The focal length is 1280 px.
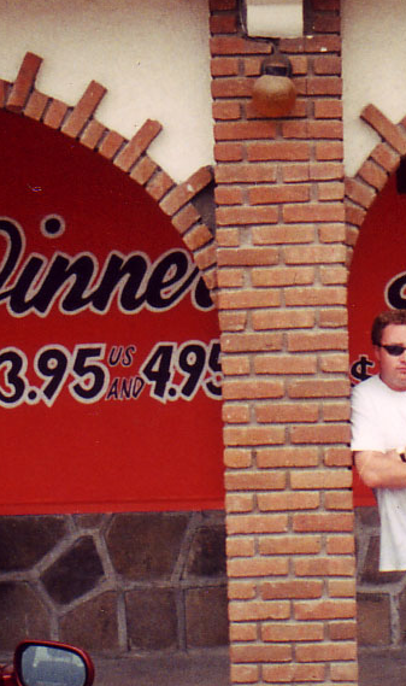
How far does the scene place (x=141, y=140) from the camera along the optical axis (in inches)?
191

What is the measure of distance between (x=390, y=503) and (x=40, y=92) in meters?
2.03

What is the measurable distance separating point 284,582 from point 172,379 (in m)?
1.89

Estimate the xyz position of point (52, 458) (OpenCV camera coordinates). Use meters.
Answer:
(-0.76, 0.58, 6.57)

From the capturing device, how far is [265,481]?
4.83 m

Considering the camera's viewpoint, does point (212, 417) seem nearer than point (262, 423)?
No

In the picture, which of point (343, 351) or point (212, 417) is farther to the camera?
point (212, 417)

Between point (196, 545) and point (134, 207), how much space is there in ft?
5.68

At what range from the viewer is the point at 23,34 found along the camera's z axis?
4.86 meters

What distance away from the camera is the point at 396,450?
4713 mm

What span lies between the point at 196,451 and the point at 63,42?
243 cm

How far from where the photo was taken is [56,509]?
21.6 ft

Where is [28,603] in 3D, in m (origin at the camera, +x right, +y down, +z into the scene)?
(-0.88, 1.32, 6.66)

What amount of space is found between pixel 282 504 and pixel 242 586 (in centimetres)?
34

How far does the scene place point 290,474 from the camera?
483cm

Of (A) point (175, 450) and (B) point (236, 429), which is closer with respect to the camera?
(B) point (236, 429)

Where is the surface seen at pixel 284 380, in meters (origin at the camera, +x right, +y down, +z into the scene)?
(0.31, 0.14, 4.82)

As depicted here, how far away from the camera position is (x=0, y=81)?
16.0 feet

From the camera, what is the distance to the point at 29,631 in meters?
6.67

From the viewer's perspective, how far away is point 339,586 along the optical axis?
4824 mm

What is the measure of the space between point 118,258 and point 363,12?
7.03 ft
